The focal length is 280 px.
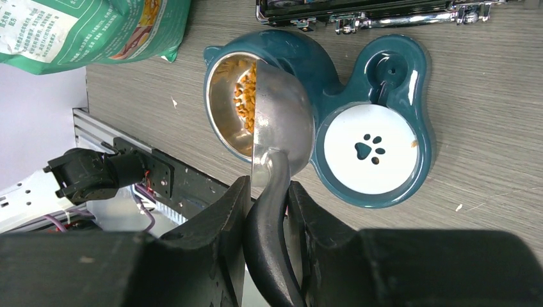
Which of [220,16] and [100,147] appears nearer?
[220,16]

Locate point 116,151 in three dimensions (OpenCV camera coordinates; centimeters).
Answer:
(-32.8, -0.5, 57.9)

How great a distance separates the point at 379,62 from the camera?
249mm

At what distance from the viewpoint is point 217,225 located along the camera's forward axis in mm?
85

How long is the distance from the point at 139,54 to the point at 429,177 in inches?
13.65

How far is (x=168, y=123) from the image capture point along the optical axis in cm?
49.3

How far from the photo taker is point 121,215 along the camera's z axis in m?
0.678

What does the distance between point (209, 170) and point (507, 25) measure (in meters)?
0.397

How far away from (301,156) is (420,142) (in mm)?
134

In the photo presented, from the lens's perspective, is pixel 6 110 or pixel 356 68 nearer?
pixel 356 68

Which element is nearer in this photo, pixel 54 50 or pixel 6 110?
pixel 54 50

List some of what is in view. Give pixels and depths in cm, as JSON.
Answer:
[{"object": "scoop", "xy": [282, 122], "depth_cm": 16.5}, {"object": "teal double feeder", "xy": [333, 90], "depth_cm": 27.9}]

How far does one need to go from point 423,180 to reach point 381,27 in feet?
0.488

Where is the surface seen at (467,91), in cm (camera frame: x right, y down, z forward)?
(17.0, -5.5, 24.0)

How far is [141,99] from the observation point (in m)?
0.525

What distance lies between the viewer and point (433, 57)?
0.248 m

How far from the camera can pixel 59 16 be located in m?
0.212

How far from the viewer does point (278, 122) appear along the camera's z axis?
164 millimetres
